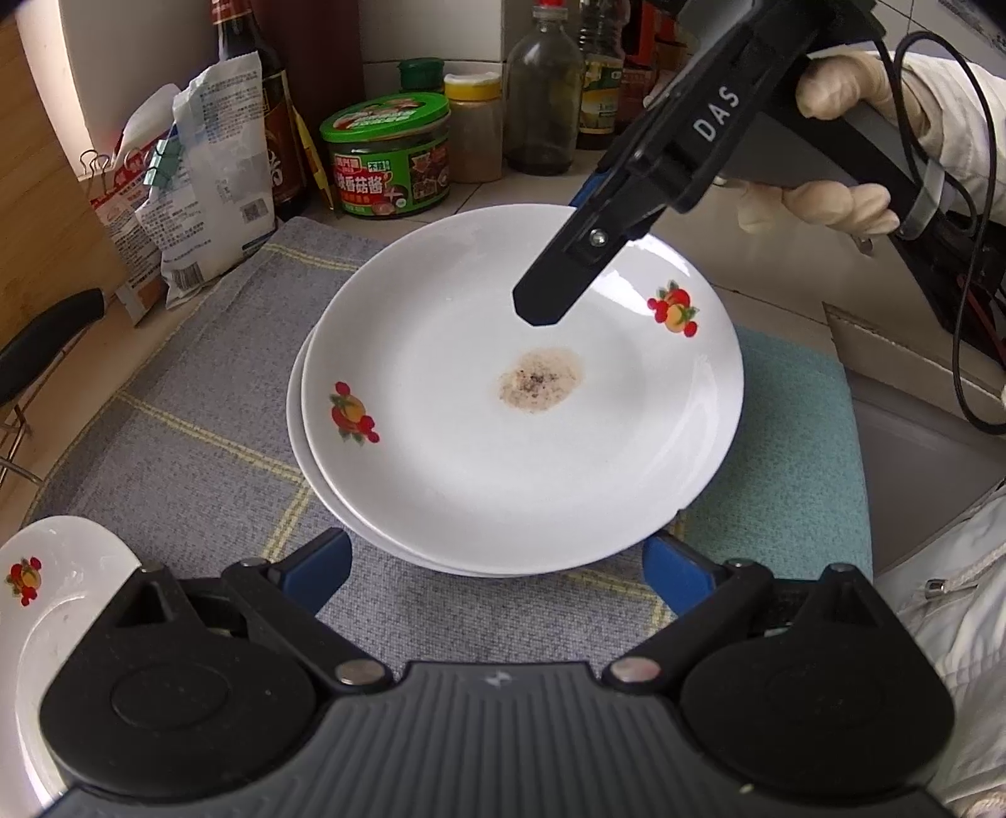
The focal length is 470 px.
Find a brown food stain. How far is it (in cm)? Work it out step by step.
Location: (521, 403)
Edges: (519, 358), (562, 401)
Size in pixels = √((562 − 519)² + (401 − 358)²) = 61 px
True size ≈ 2.8 cm
Depth = focal length × true size / size in pixels = 470 × 2.8 / 61 = 21.6 cm
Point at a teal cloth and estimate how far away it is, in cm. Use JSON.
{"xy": [792, 453], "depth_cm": 20.9}
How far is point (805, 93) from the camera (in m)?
0.110
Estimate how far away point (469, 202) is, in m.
0.352
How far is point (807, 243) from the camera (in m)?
0.357
